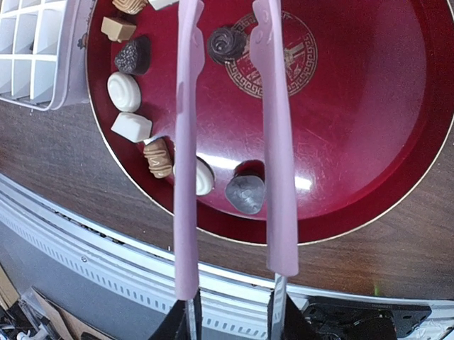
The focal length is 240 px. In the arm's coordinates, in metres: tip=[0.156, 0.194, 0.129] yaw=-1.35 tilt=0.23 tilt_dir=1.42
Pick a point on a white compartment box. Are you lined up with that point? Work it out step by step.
White compartment box: at (43, 32)
Spot straight below the gripper: (260, 198)
Gap right in the picture ≈ -0.180 m
Gap up in the picture ≈ 0.152 m
Picture right, in the arm's axes = (cos(yaw), sin(yaw)) = (cos(-1.35), sin(-1.35)) = (0.219, -0.976)
Picture up, in the arm's axes = (-sin(yaw), cos(yaw)) = (0.976, 0.219)
Move = gap right × picture right + gap up × picture up = -0.180 × (0.219, -0.976) + 0.152 × (0.976, 0.219) = (0.109, 0.209) m
Target = tip + move = (0.156, 0.194) + (0.109, 0.209) = (0.265, 0.403) m
Length of the move = √(0.109² + 0.209²) = 0.236 m
Lined up (within 0.02 m)? 0.236 ≥ 0.02, so no
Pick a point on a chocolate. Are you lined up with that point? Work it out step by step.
Chocolate: at (154, 151)
Spot straight below the gripper: (260, 198)
Gap right in the picture ≈ -0.086 m
Gap up in the picture ≈ 0.034 m
Picture right, in the arm's axes = (cos(yaw), sin(yaw)) = (cos(-1.35), sin(-1.35)) = (0.219, -0.976)
Picture up, in the arm's axes = (-sin(yaw), cos(yaw)) = (0.976, 0.219)
Move = gap right × picture right + gap up × picture up = -0.086 × (0.219, -0.976) + 0.034 × (0.976, 0.219) = (0.014, 0.091) m
Target = tip + move = (0.156, 0.194) + (0.014, 0.091) = (0.170, 0.285) m
Length of the move = √(0.014² + 0.091²) = 0.092 m
Lined up (within 0.02 m)? 0.092 ≥ 0.02, so no
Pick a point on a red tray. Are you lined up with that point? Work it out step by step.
Red tray: at (371, 63)
Spot straight below the gripper: (260, 198)
Gap right in the picture ≈ 0.085 m
Gap up in the picture ≈ 0.106 m
Picture right, in the arm's axes = (cos(yaw), sin(yaw)) = (cos(-1.35), sin(-1.35)) = (0.219, -0.976)
Picture up, in the arm's axes = (-sin(yaw), cos(yaw)) = (0.976, 0.219)
Move = gap right × picture right + gap up × picture up = 0.085 × (0.219, -0.976) + 0.106 × (0.976, 0.219) = (0.122, -0.060) m
Target = tip + move = (0.156, 0.194) + (0.122, -0.060) = (0.278, 0.134) m
Length of the move = √(0.122² + (-0.060)²) = 0.136 m
Lined up (within 0.02 m)? 0.136 ≥ 0.02, so no
